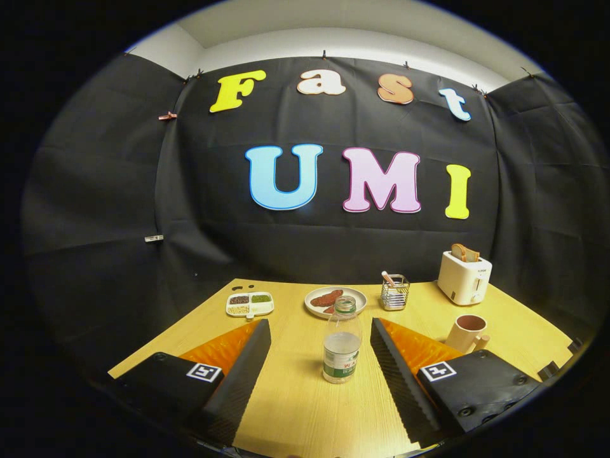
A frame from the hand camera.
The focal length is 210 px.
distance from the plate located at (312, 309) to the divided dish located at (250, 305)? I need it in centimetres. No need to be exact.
20 cm
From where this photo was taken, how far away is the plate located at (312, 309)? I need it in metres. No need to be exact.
0.59 m
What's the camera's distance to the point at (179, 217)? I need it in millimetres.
865 mm
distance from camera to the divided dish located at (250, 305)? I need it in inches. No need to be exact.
24 in
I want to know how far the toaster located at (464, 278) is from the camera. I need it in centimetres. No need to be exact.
51 cm
